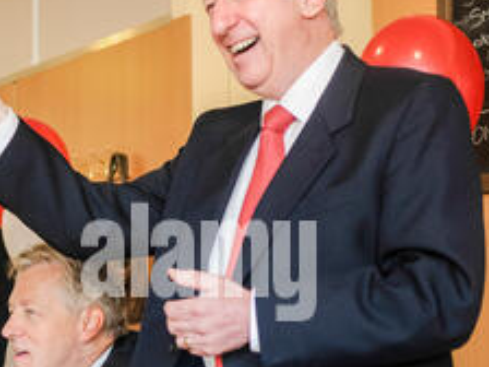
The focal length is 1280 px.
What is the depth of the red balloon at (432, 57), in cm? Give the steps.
Edges: (370, 38), (482, 107)
Physical size ~ 30.7 cm
Size in the image = sqrt((482 - 370)**2 + (107 - 38)**2) = 132 px
Depth = focal length * physical size / size in the image = 1280 * 30.7 / 132 = 297.7 cm
